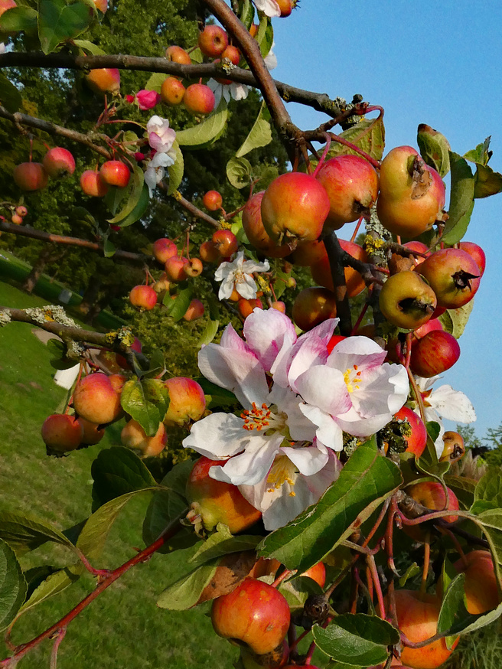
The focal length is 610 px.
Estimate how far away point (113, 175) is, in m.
0.717
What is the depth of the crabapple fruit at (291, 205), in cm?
26.8
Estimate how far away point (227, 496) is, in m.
0.255
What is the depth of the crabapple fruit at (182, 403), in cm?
36.2
